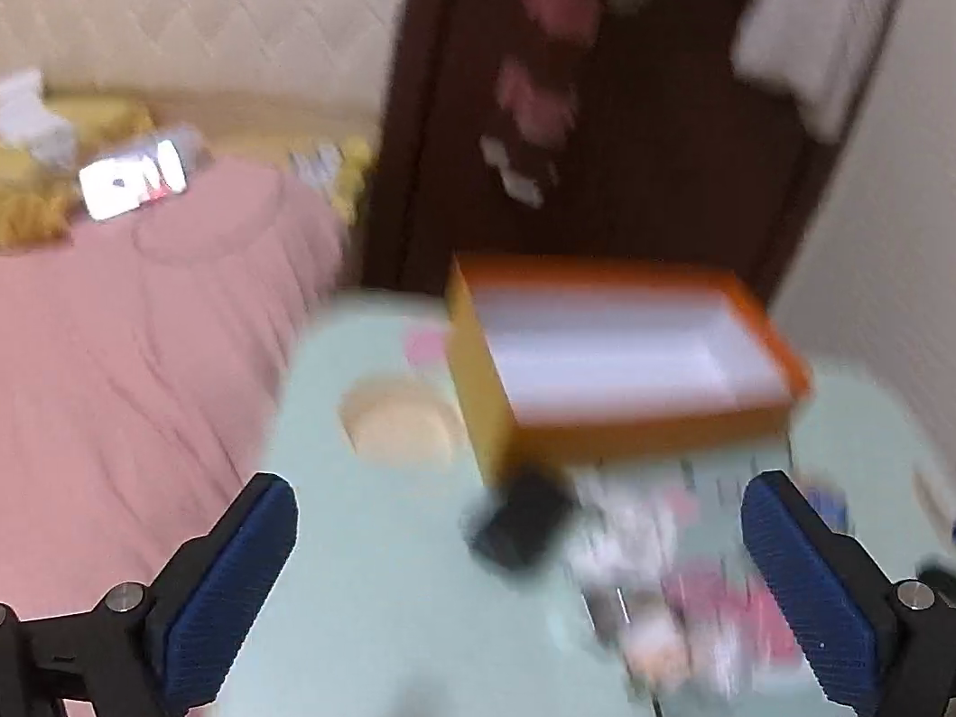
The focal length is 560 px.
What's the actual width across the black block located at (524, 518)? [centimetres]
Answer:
The span of the black block located at (524, 518) from edge to edge is 4.0 cm.
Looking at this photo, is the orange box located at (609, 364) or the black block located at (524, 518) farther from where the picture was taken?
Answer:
Ranking the orange box located at (609, 364) and the black block located at (524, 518) by depth, the farther comes out as the orange box.
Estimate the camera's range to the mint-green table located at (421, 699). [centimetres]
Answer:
The distance from the camera to the mint-green table located at (421, 699) is 20.2 cm.
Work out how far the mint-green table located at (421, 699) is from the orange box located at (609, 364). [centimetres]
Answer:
As the crow flies, the mint-green table located at (421, 699) to the orange box located at (609, 364) is 28.5 cm.
